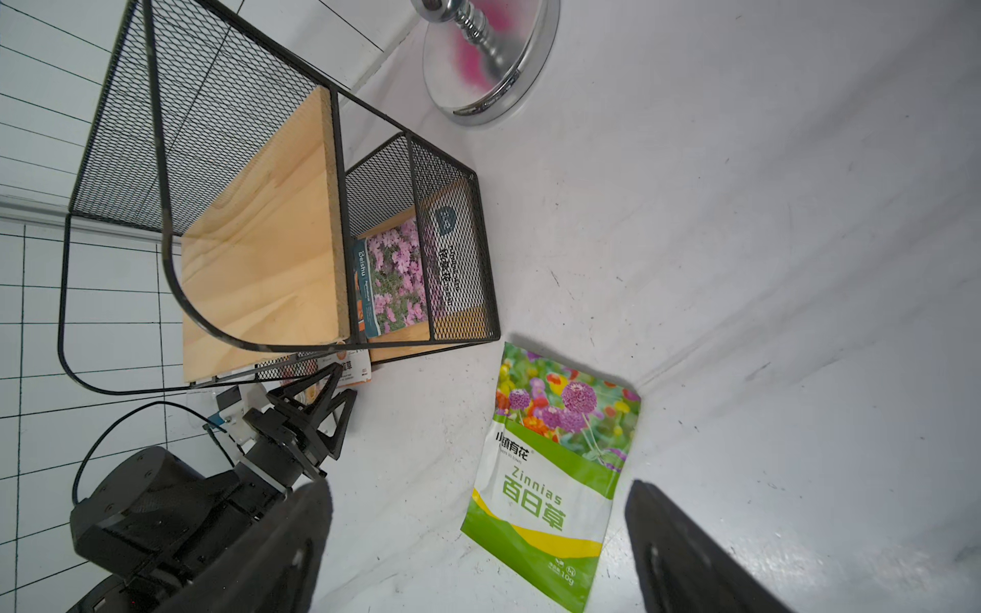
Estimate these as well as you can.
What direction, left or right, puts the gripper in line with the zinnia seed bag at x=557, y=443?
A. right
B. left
A. right
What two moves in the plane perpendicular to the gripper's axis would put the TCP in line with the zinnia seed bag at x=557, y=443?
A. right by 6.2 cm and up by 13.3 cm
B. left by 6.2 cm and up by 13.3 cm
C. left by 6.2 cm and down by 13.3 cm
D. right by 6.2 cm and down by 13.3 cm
D. right by 6.2 cm and down by 13.3 cm
